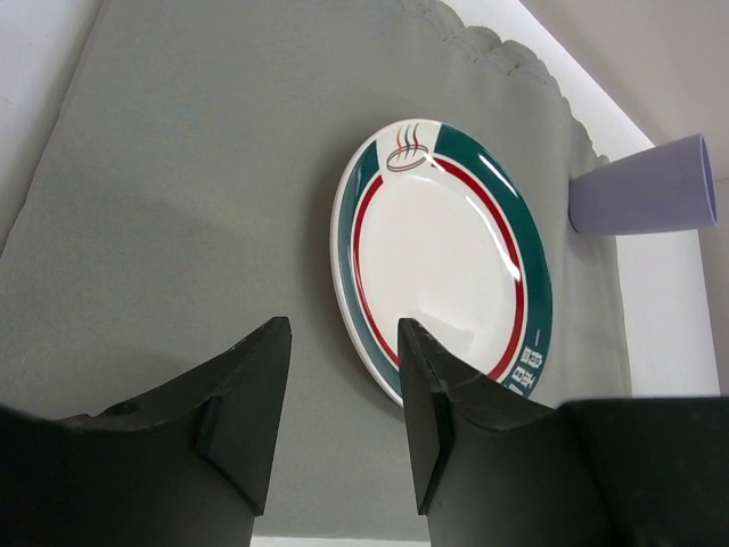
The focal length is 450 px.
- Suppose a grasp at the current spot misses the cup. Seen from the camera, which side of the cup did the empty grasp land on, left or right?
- Left.
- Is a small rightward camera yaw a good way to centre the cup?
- Yes.
